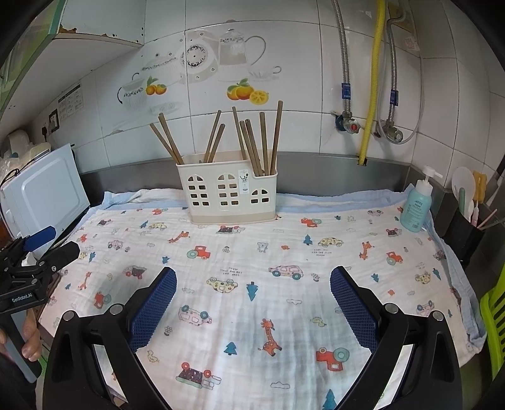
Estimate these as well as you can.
If the photo were rotated a quarter turn clockwise, would the teal pump bottle at (416, 208) end up nearer the bottom or top?
Answer:
bottom
If the robot turns its camera a little to the left, does the teal pump bottle at (416, 208) move toward the middle of the view?
Answer:
no
